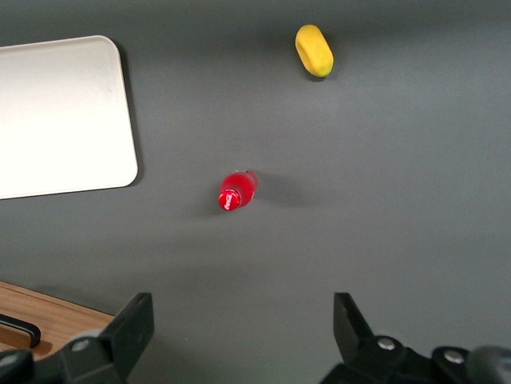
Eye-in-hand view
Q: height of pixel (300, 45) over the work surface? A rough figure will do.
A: 29 mm
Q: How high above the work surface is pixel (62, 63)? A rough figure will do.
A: 0 mm
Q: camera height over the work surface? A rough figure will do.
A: 573 mm
